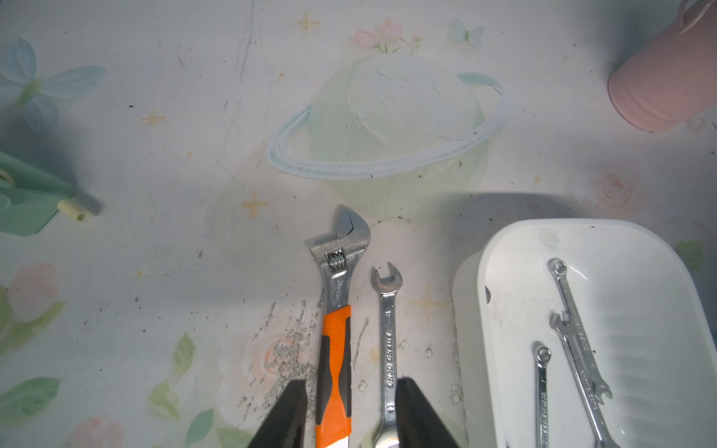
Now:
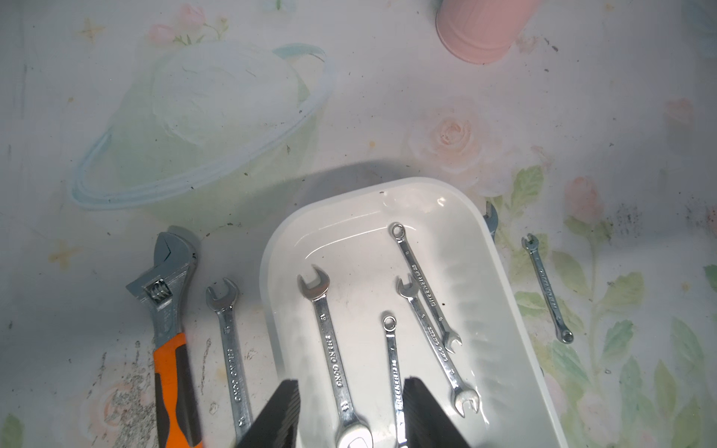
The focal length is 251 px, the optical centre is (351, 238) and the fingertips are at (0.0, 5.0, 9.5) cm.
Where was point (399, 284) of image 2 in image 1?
[556, 318]
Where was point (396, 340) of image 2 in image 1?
[547, 374]
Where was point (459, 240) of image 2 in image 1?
[642, 293]
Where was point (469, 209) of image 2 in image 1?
[676, 264]
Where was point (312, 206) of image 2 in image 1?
[519, 223]
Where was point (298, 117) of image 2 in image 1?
[472, 138]
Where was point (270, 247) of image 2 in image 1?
[480, 253]
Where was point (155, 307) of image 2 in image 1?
[330, 274]
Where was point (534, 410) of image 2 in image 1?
out of view
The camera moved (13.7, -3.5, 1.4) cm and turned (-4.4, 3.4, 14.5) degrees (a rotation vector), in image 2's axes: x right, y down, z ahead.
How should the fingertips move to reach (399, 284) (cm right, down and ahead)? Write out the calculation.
Same point in image 1: (556, 318)
Lens distortion: small
With the camera's turn undone = (556, 318) rotated by (4.4, -3.4, -14.5) degrees = (540, 246)
Disparity in x = 540 - 399 = 141 px
Pixels from centre = 540 - 351 = 189 px
Depth = (focal length * move right - pixels from centre * move ahead) / disparity = (251 * 13.7 - 189 * 1.4) / 141 = (3438.7 - 264.6) / 141 = 3174.1 / 141 = 22.5 cm
Right of the camera: about 4.3 cm
Down from the camera: about 3.9 cm
Offset = (right, down, depth) - fingertips = (4.3, 3.9, 22.5) - (0.0, 5.0, 9.5) = (4.3, -1.1, 13.0) cm
Would the fingertips close on that exact spot? no
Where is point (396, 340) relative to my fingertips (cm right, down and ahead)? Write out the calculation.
Same point in image 1: (547, 374)
Lens distortion: small
With the camera's turn undone = (547, 374) rotated by (4.4, -3.4, -14.5) degrees = (542, 298)
Disparity in x = 542 - 396 = 146 px
Pixels from centre = 542 - 351 = 191 px
Depth = (focal length * move right - pixels from centre * move ahead) / disparity = (251 * 13.7 - 191 * 1.4) / 146 = (3438.7 - 267.4) / 146 = 3171.3 / 146 = 21.7 cm
Right of the camera: about 4.0 cm
Down from the camera: about 8.3 cm
Offset = (right, down, depth) - fingertips = (4.0, 8.3, 21.7) - (0.0, 5.0, 9.5) = (4.0, 3.3, 12.2) cm
Would the fingertips close on that exact spot? no
